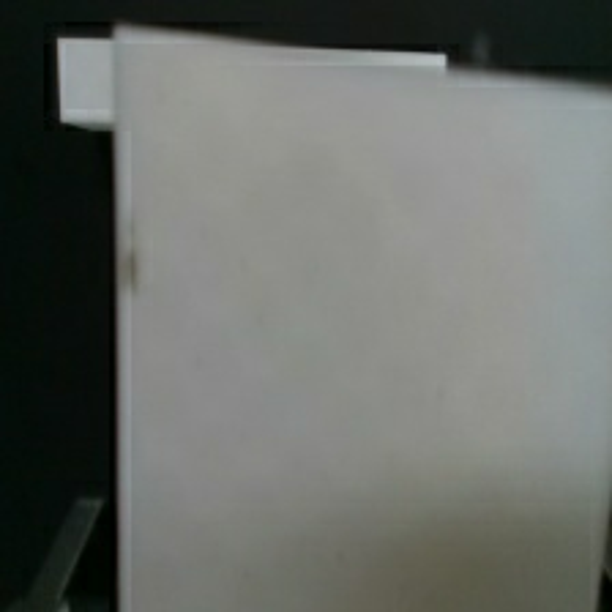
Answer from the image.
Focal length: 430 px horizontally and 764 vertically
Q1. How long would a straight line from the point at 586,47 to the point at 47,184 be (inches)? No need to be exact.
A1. 11

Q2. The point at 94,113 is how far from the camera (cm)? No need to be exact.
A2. 19

